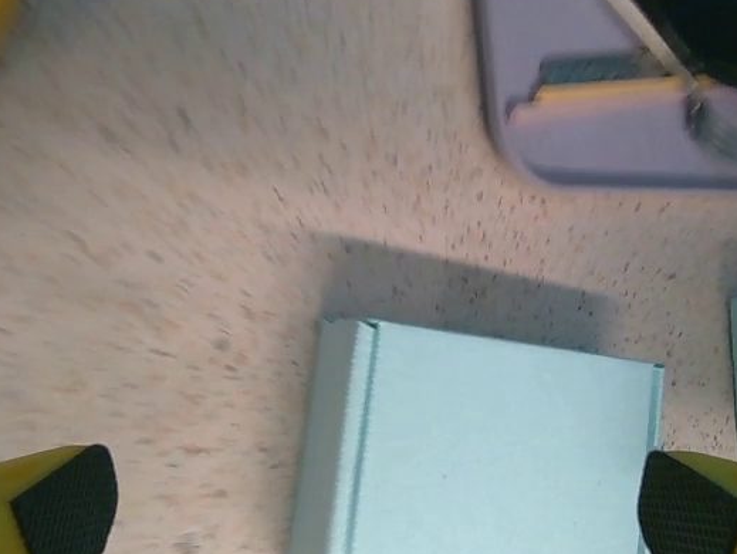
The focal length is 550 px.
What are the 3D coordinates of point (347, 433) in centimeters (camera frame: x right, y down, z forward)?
(-0.7, 5.1, 18.0)

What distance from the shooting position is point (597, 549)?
8.89 inches

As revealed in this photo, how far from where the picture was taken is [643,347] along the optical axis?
0.304 meters

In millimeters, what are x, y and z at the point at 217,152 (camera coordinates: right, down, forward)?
(-56, -46, 205)

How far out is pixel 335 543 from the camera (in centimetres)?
17.7

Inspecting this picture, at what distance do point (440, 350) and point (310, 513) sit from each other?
0.076m

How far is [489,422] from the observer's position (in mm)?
204

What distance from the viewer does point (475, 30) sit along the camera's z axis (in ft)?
0.854

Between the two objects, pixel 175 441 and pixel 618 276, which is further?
pixel 618 276

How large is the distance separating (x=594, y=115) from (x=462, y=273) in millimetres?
118

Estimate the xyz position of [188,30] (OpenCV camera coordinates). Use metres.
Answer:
(-0.066, -0.091, 0.202)

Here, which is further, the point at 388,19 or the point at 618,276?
the point at 618,276

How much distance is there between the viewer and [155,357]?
0.193 m

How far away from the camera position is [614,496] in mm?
231

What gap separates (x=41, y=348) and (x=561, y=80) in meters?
0.254

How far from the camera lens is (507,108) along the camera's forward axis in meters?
0.261

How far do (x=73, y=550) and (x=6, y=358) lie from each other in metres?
0.117

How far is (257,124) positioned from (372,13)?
75mm

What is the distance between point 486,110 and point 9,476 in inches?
9.37

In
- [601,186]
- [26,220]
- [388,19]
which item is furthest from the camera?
[601,186]

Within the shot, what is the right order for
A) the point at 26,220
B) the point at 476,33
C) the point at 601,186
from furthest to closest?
the point at 601,186
the point at 476,33
the point at 26,220

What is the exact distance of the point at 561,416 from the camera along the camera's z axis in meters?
0.219

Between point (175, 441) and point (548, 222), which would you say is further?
point (548, 222)
